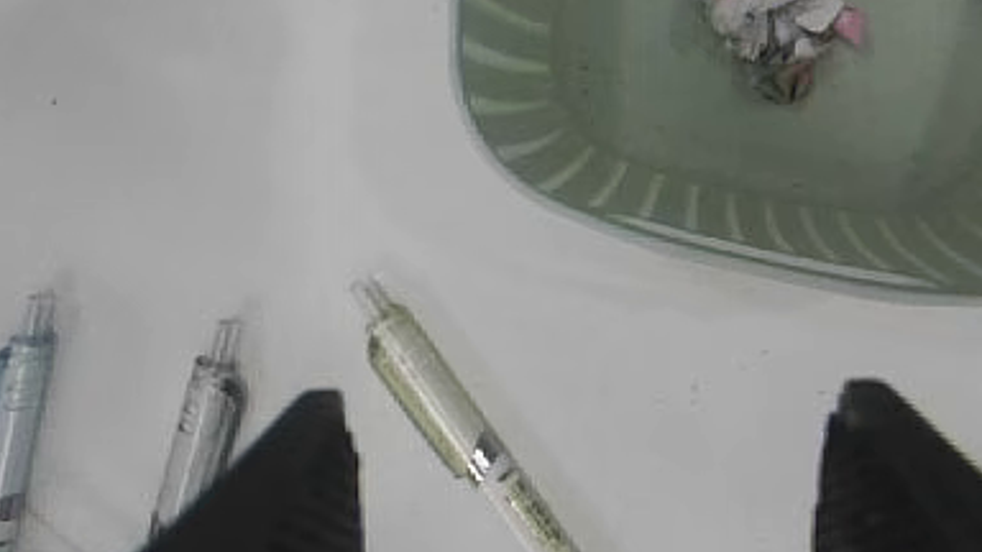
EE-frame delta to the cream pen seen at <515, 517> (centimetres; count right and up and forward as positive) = [-1.5, -15.2, 16.6]
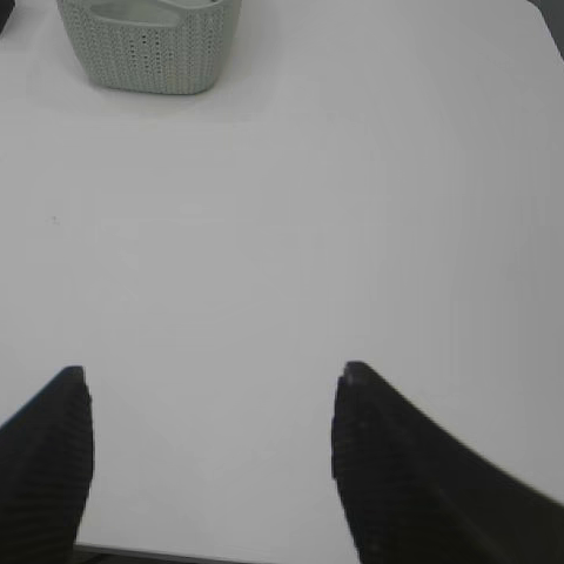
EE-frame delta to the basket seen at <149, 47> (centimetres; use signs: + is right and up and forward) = [-4.2, 3.6, 40.3]
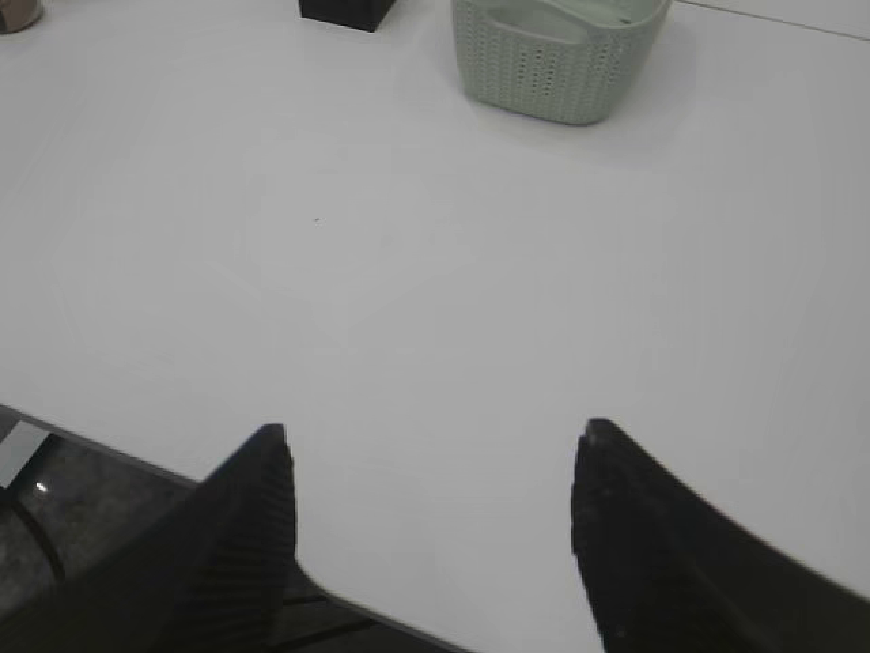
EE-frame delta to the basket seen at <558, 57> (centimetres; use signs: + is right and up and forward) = [9.5, 3.5, 38.8]
